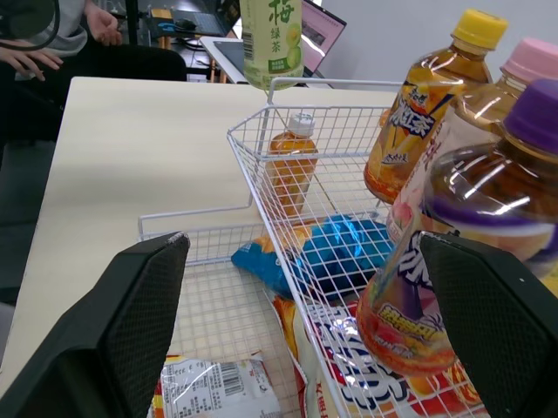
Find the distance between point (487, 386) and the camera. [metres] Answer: 0.073 metres
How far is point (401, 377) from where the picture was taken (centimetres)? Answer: 26.0 centimetres
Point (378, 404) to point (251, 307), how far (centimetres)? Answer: 16.7 centimetres
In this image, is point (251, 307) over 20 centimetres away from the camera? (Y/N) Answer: Y
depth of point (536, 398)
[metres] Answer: 0.061 metres
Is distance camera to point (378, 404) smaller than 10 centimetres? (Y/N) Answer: N
